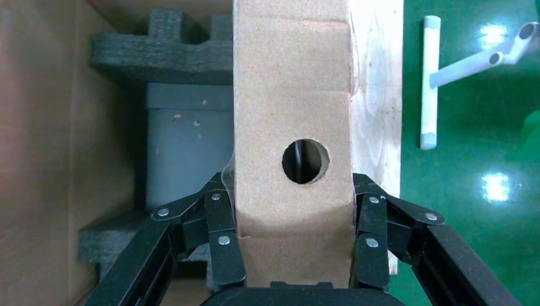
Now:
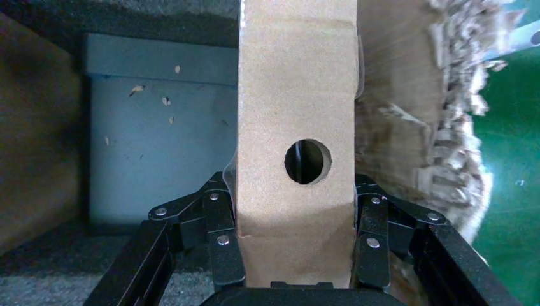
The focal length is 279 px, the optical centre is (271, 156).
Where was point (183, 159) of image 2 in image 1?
[209, 163]
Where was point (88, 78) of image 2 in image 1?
[147, 110]
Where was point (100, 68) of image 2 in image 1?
[155, 104]
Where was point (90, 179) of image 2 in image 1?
[146, 178]
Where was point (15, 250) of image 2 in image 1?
[105, 223]
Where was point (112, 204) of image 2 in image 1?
[161, 196]
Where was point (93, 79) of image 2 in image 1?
[150, 111]
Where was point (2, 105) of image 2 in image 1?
[100, 130]
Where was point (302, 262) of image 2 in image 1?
moved
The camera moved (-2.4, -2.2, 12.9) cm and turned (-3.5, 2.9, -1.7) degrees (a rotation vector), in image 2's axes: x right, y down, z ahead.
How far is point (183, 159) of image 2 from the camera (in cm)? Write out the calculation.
Same point in image 1: (209, 163)
Lens distortion: small
With the camera's turn undone = (209, 163) rotated by (3.5, -2.9, 1.7) degrees = (194, 144)
Shift in y = 144 - 159 = -15 px
Pixels from centre = 144 - 156 = -12 px
Depth = (focal length · move down - pixels from centre · move ahead) / shift = (279 · (-2.2) - (-12) · 12.9) / (-15) = (-613.8 - (-154.8)) / (-15) = -459 / (-15) = 30.6 cm
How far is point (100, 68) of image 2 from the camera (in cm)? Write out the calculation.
Same point in image 1: (155, 104)
Lens distortion: small
With the camera's turn undone = (155, 104) rotated by (3.5, -2.9, 1.7) degrees = (138, 81)
Shift in x = 138 - 100 = 38 px
Pixels from centre = 138 - 271 = -133 px
Depth = (focal length · move right - pixels from centre · move ahead) / shift = (279 · (-2.4) - (-133) · 12.9) / 38 = (-669.6 - (-1715.7)) / 38 = 1046.1 / 38 = 27.5 cm
